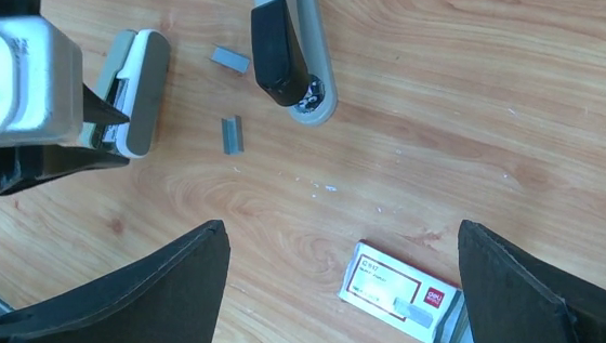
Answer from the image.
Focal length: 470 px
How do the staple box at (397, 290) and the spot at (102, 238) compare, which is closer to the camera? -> The staple box at (397, 290), by the look of it.
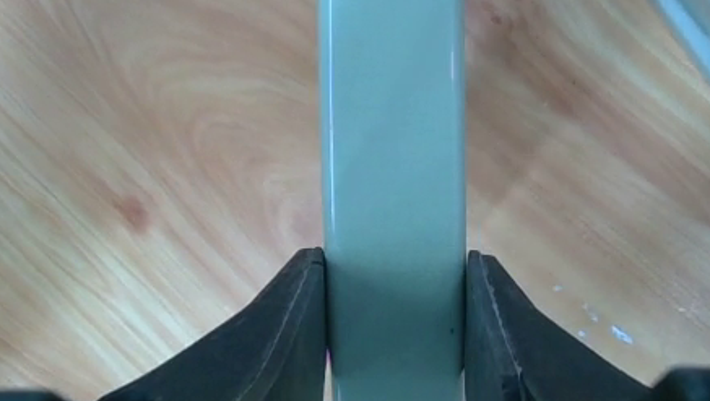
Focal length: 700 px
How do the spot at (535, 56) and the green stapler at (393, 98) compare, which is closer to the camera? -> The green stapler at (393, 98), by the look of it.
